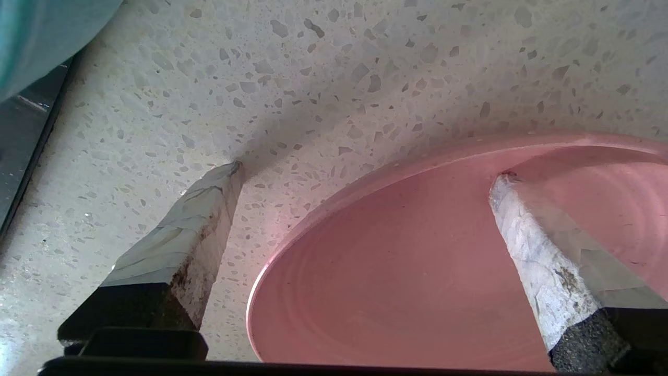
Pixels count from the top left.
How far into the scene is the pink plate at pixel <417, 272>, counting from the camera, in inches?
6.5
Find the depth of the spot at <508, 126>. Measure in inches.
5.0
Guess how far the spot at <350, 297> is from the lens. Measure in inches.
6.8
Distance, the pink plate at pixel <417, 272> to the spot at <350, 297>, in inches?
1.5
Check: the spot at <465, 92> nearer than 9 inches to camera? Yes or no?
yes
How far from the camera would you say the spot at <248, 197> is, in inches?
5.8
